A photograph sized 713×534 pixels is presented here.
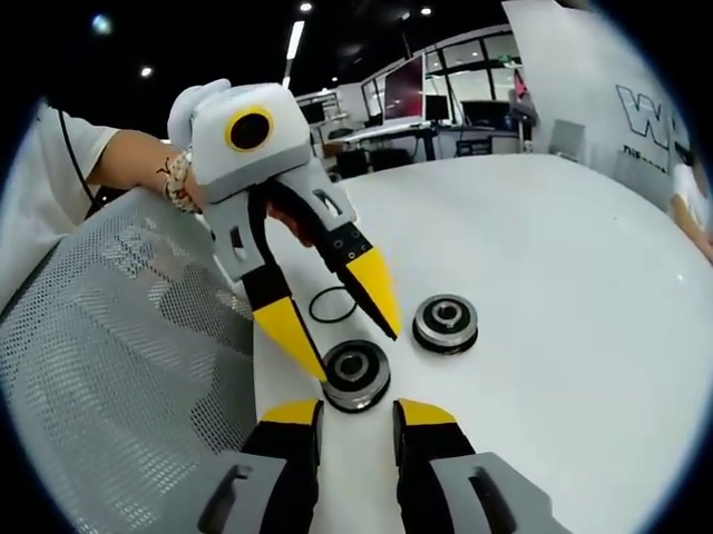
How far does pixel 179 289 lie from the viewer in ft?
0.565

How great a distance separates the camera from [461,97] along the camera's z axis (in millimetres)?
2535

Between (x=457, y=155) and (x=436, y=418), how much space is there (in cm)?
215.6

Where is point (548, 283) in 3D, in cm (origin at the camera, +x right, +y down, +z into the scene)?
(17.0, -0.2, 16.1)

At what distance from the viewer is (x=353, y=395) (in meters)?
0.115

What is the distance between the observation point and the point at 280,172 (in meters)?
0.136

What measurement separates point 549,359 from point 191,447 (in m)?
0.240

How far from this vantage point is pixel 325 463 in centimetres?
10.0

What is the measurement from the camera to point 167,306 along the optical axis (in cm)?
15.1

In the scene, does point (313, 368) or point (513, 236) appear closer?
point (313, 368)

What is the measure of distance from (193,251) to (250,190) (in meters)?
0.137

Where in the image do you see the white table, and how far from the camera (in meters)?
[557, 279], 0.160 meters

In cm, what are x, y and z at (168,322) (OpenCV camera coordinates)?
(-15.5, 3.0, 14.5)

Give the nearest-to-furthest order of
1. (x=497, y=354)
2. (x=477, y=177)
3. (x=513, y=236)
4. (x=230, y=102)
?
(x=230, y=102), (x=497, y=354), (x=513, y=236), (x=477, y=177)

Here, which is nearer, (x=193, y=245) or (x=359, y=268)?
(x=359, y=268)

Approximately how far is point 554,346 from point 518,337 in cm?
3.0

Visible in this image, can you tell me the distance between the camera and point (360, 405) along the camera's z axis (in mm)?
117

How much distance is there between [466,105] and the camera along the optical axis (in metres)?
2.233

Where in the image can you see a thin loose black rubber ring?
(332, 304)
